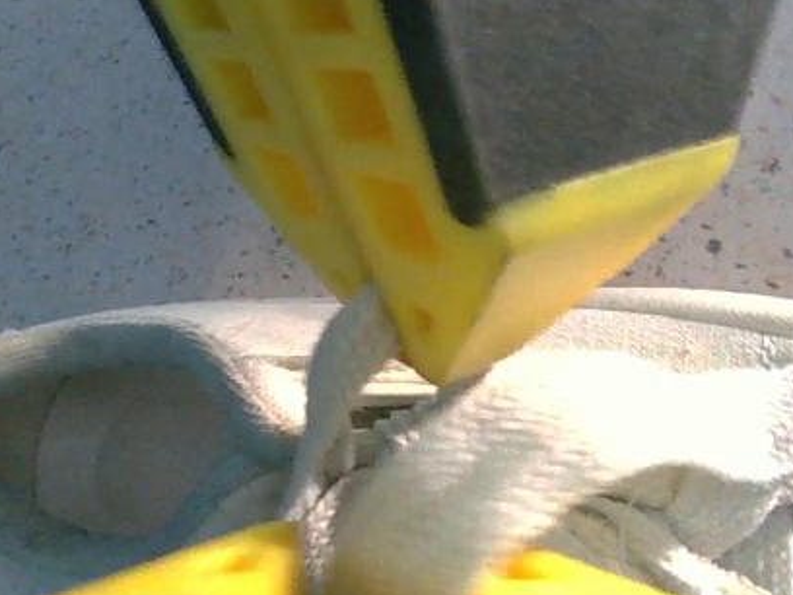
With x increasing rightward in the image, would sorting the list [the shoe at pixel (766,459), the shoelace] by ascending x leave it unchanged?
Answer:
no
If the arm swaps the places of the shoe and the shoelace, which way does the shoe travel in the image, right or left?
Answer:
left
